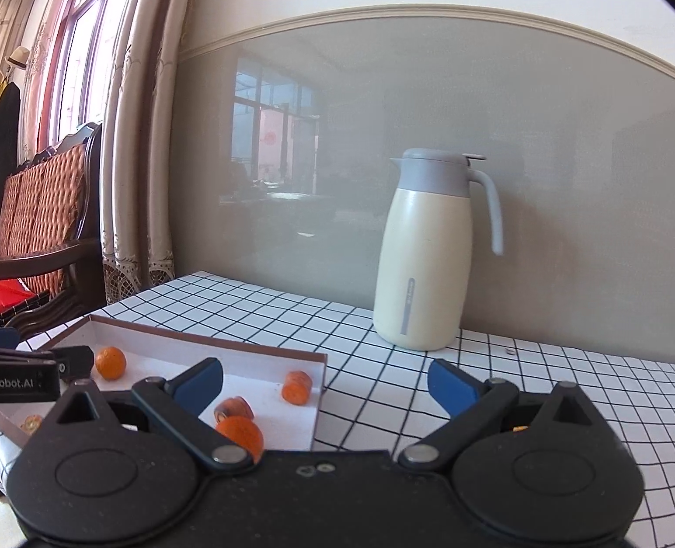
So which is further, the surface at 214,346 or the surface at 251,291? the surface at 251,291
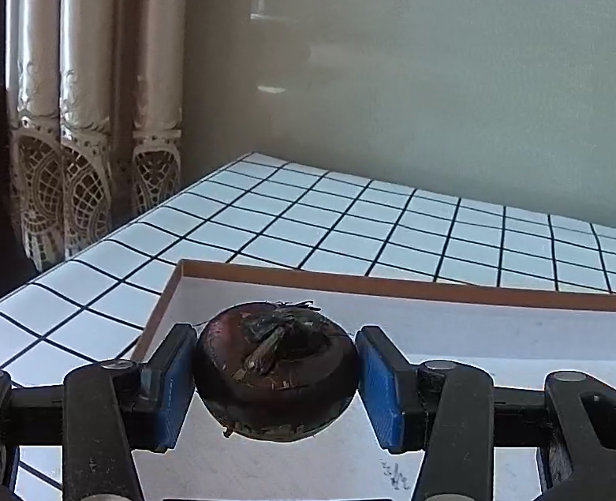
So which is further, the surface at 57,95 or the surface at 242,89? the surface at 242,89
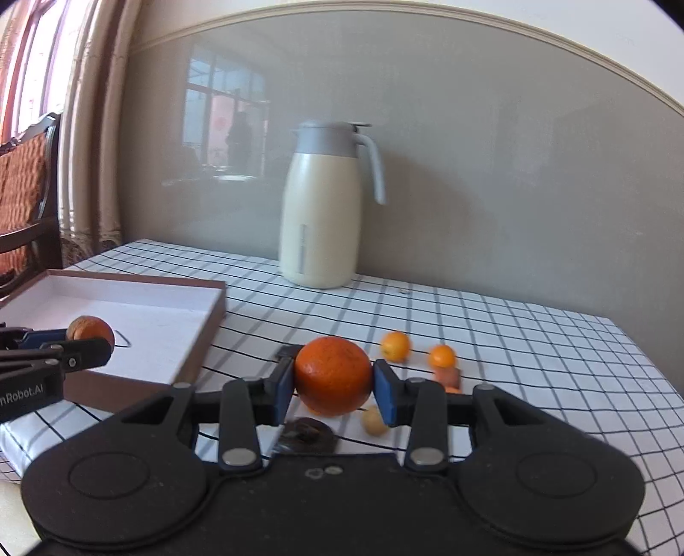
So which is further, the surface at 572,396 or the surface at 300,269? the surface at 300,269
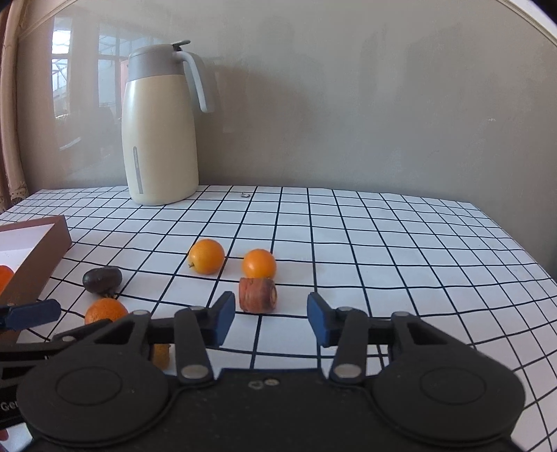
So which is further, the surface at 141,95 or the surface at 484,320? the surface at 141,95
